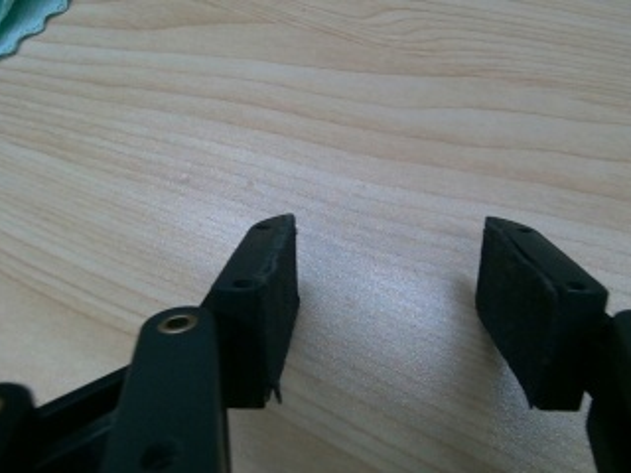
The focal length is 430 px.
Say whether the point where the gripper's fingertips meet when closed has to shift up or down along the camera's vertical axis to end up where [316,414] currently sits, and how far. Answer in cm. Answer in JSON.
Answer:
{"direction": "down", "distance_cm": 3.3}

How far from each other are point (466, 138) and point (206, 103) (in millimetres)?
86

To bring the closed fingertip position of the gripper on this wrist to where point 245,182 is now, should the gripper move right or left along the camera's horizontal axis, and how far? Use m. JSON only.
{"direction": "left", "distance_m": 0.039}

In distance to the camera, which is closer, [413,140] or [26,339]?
[26,339]

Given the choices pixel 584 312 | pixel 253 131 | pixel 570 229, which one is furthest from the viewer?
pixel 253 131

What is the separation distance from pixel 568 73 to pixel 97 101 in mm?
163

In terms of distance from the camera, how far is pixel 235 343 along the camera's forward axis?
7.3 centimetres

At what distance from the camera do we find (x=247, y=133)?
0.455 ft

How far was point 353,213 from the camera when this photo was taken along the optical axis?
0.396ft

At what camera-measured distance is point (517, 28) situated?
0.519 ft

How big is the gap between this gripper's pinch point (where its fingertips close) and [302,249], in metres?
0.023

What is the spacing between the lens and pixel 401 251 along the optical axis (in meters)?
0.114

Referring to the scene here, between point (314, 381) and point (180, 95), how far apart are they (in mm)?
106

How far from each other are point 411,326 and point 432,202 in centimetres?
3.8

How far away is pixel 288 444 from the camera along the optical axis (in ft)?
0.305

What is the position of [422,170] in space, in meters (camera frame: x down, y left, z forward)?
(-0.020, -0.032, 0.127)

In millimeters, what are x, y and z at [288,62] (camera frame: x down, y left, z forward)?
(-63, 9, 155)

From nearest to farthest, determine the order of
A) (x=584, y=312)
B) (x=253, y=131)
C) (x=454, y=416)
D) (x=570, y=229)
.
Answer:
(x=584, y=312) < (x=454, y=416) < (x=570, y=229) < (x=253, y=131)

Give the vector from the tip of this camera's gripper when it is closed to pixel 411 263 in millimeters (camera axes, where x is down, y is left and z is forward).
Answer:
(1, -6, 1)

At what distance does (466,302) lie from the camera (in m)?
0.105

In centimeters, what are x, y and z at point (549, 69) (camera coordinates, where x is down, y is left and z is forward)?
(-6.0, -8.4, 14.6)

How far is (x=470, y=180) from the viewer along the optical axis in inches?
4.88

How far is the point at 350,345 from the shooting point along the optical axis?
102 millimetres

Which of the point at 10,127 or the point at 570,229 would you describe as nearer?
the point at 570,229

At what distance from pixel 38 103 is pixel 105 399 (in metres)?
0.125

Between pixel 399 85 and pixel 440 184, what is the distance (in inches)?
1.71

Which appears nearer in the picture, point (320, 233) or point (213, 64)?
point (320, 233)
